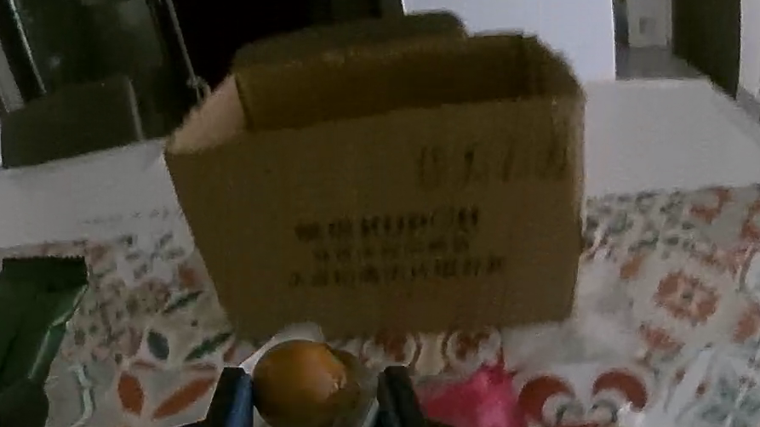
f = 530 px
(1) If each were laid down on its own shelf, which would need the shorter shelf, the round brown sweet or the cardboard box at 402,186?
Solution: the round brown sweet
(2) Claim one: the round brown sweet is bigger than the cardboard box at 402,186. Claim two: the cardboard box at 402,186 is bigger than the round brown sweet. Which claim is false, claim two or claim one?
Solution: claim one
